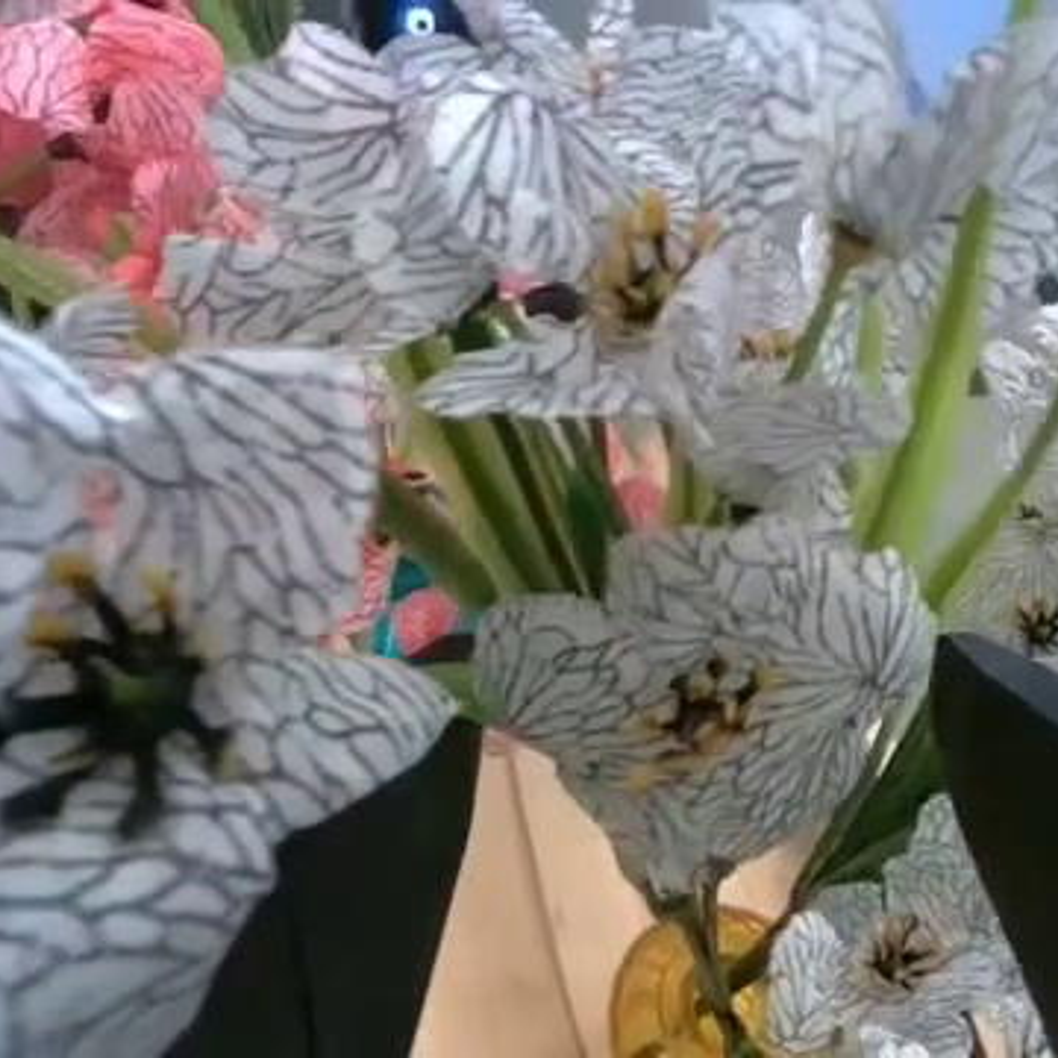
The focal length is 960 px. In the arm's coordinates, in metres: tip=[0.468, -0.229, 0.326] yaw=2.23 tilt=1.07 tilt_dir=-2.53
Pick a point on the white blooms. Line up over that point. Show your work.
White blooms: pixel (706, 692)
Spot straight below the gripper: (727, 702)
Error right in the image ~ -0.002 m
Error up in the image ~ 0.002 m
Image right, in the arm's axes = (cos(yaw), sin(yaw)) = (cos(2.23), sin(2.23)) = (-0.612, 0.790)
Image up, in the arm's axes = (-sin(yaw), cos(yaw)) = (-0.790, -0.612)
Move = error right * image right + error up * image up = -0.002 * (-0.612, 0.790) + 0.002 * (-0.790, -0.612) = (0.000, -0.003) m
New position = tip + move = (0.468, -0.229) + (0.000, -0.003) = (0.468, -0.232) m
Length of the move = sqrt(0.000**2 + (-0.003)**2) = 0.003 m
Lined up before the move (within 0.02 m)? 0.003 < 0.02, so yes
